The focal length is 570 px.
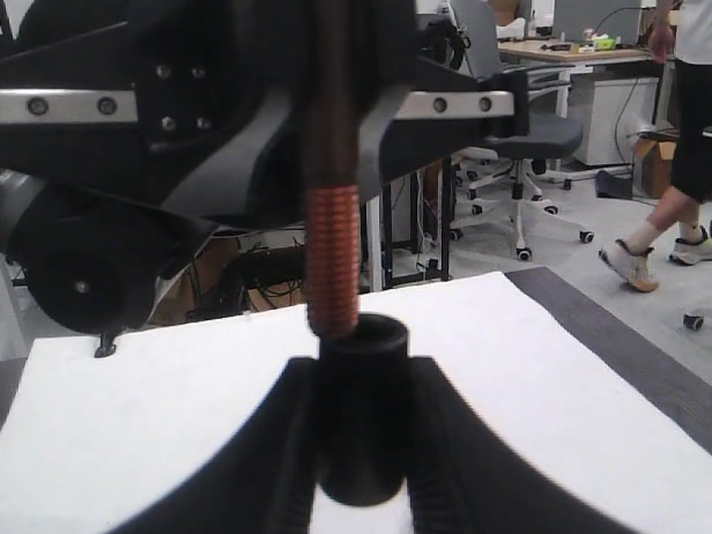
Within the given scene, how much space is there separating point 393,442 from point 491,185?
3.196m

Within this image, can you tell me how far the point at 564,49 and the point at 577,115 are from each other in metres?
0.401

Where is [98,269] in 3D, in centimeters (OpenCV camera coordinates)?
(-10.8, 0.1, 24.0)

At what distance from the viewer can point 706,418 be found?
0.518 m

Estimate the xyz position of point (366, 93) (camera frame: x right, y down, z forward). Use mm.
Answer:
(2, -28, 89)

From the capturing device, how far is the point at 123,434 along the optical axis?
541 millimetres

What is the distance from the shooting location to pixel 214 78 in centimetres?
13.2

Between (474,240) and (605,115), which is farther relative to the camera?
(605,115)

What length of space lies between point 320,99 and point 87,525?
1.538 ft

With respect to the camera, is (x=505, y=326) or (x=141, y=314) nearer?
(x=141, y=314)

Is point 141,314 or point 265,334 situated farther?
point 265,334

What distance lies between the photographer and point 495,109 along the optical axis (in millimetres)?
173

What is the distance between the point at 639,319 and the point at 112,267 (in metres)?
2.077

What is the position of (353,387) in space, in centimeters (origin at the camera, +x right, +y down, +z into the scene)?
(-0.1, 2.2, 10.3)

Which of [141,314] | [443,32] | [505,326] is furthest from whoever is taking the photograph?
[443,32]

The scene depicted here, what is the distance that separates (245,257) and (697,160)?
1641 millimetres

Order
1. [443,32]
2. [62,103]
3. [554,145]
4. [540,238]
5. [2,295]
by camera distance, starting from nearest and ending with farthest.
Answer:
[62,103]
[2,295]
[443,32]
[554,145]
[540,238]

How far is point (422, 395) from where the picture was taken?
10.0cm

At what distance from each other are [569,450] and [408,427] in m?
0.437

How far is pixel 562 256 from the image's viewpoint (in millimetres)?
2501

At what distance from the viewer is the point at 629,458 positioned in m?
0.479

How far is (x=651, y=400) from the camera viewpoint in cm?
54.5

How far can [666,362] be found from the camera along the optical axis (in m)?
0.598
